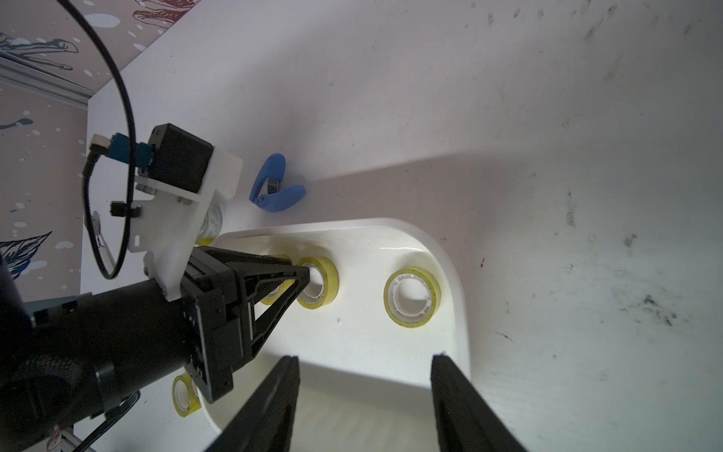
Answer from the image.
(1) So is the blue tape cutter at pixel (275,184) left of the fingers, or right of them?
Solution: left
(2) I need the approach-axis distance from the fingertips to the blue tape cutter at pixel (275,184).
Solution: 8.3 in
